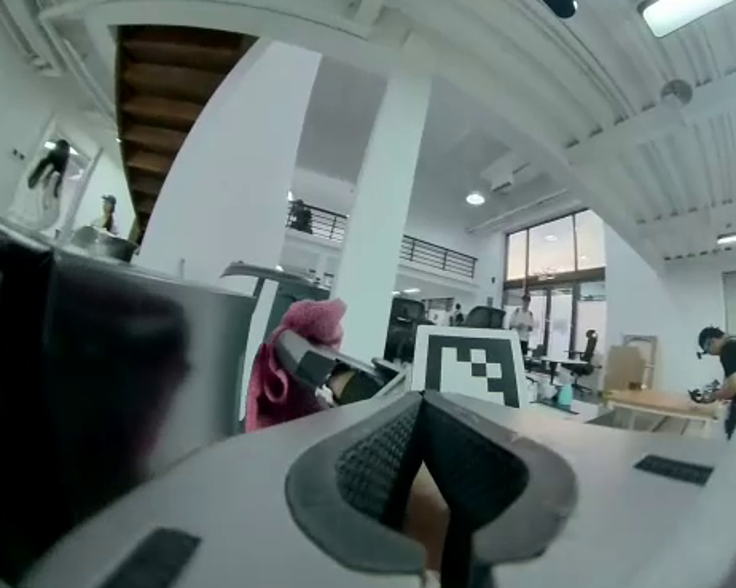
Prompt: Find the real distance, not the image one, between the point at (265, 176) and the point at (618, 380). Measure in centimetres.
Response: 635.8 centimetres

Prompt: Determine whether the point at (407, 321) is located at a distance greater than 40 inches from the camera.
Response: yes

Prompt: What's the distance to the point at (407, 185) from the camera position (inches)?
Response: 37.8 inches

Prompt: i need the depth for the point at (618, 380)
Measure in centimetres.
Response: 291.0 centimetres

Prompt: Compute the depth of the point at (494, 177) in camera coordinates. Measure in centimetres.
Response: 519.1 centimetres

